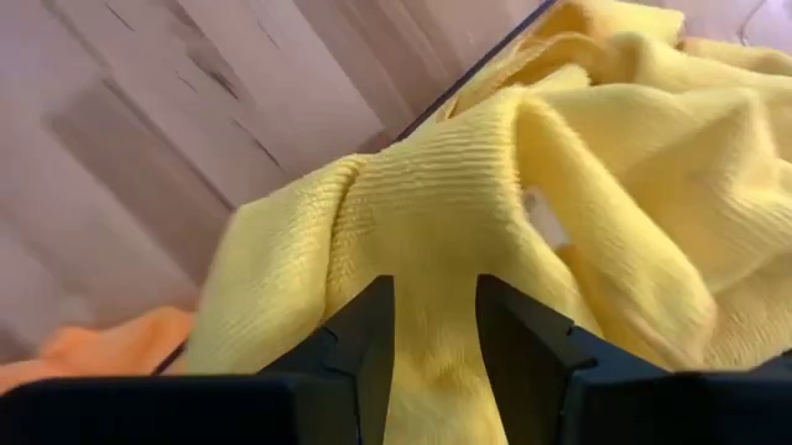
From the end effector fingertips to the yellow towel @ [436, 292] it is 0.4 cm.
